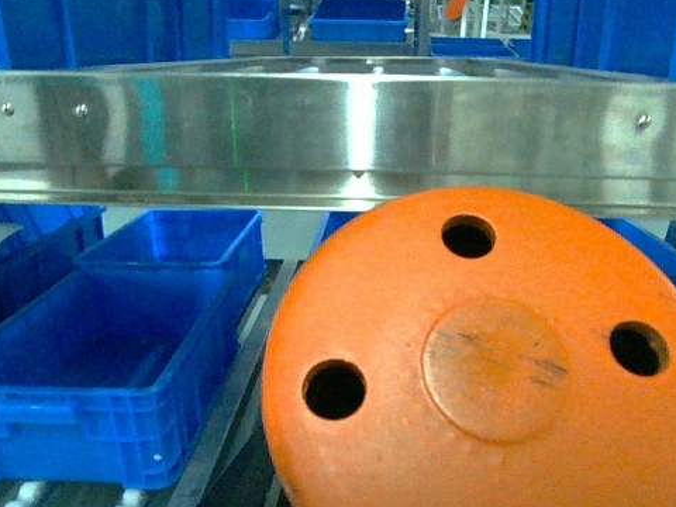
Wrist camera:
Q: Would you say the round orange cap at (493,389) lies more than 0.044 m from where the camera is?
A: yep
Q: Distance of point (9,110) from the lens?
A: 44.1 cm from the camera.
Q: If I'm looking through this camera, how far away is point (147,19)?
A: Approximately 76.6 cm.
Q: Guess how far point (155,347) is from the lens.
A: About 114.9 cm.
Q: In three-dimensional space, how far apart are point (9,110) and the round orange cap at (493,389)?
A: It's about 47.4 cm.
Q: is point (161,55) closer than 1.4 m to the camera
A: yep
